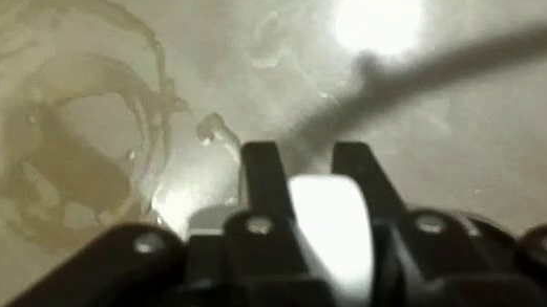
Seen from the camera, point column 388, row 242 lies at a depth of 5.3 inches.
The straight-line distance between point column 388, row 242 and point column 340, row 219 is 0.4 inches.
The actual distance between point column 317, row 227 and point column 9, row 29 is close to 7.0 inches.
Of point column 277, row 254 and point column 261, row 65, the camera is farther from point column 261, row 65.
